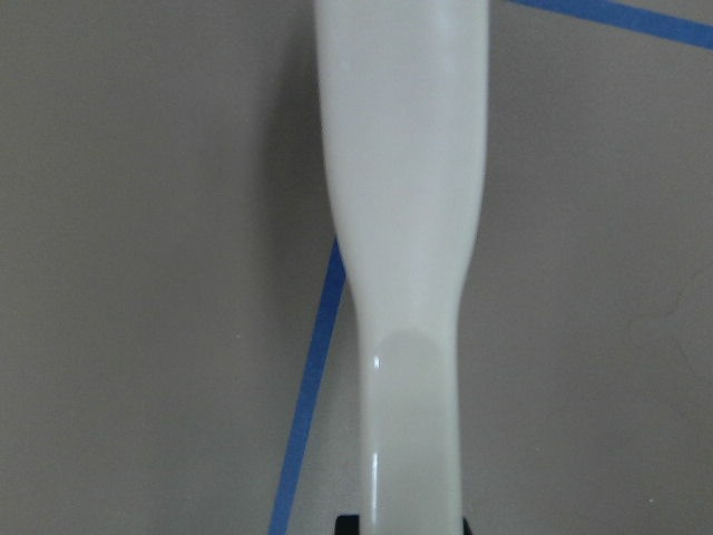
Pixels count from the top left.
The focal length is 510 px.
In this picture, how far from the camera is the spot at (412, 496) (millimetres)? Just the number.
140
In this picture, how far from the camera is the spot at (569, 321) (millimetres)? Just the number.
268
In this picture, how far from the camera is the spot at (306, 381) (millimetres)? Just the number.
280
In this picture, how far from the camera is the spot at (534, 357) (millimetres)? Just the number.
272
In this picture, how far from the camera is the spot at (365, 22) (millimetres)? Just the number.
137
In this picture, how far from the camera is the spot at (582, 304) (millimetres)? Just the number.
266
